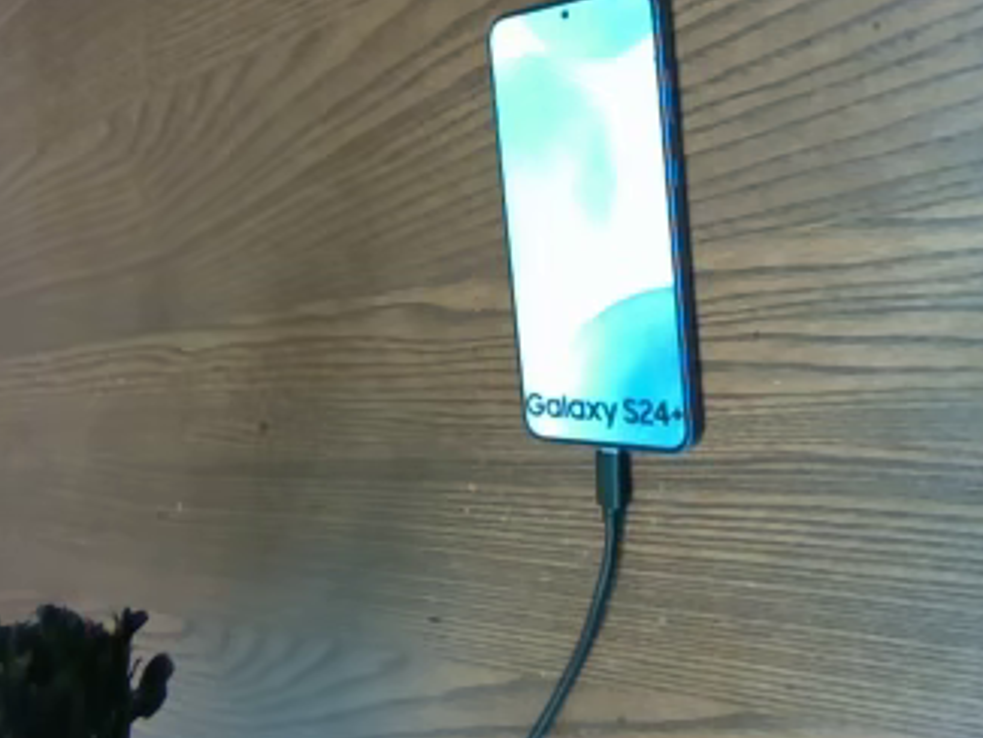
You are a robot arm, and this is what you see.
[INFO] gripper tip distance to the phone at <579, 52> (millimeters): 278
